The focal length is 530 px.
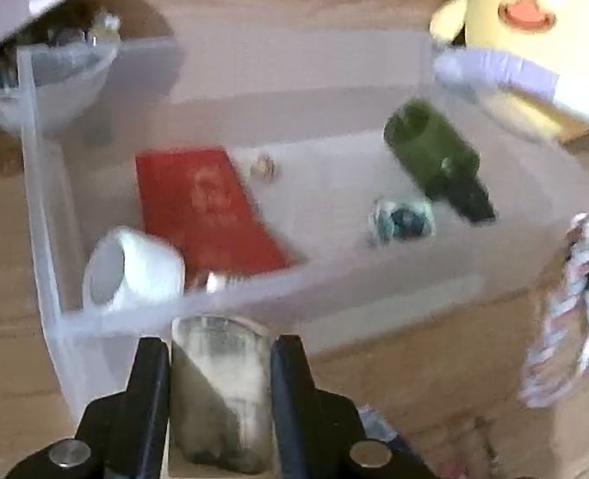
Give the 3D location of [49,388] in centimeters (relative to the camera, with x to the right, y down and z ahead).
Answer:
(-9.8, 6.2, 19.3)

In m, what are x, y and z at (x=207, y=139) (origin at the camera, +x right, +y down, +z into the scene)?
(-0.051, -0.059, 0.305)

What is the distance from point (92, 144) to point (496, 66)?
0.272 metres

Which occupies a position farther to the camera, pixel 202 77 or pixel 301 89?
pixel 301 89

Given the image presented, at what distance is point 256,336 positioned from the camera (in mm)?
126

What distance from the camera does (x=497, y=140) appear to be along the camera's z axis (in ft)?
0.969

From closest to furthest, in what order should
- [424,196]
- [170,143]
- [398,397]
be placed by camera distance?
[398,397] < [170,143] < [424,196]

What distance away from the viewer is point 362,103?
0.339 meters

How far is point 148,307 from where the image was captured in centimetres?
14.3

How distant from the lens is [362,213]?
0.990 ft

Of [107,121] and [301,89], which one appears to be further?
[301,89]

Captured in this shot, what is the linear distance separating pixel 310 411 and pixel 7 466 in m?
0.143

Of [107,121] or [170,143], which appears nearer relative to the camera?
[107,121]

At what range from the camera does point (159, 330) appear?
0.145m

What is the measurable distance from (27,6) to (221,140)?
0.138 metres

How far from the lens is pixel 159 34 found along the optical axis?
0.354 m

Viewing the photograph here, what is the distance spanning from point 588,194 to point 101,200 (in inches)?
9.99

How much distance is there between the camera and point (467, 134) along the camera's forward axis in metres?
0.315

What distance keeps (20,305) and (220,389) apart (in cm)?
14.5

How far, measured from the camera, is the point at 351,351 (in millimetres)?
238

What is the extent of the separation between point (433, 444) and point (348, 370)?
5.2 cm

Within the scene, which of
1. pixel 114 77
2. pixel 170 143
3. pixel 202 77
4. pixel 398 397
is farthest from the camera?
pixel 170 143

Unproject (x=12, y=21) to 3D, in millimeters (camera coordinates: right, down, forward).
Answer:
(-145, -115, 232)
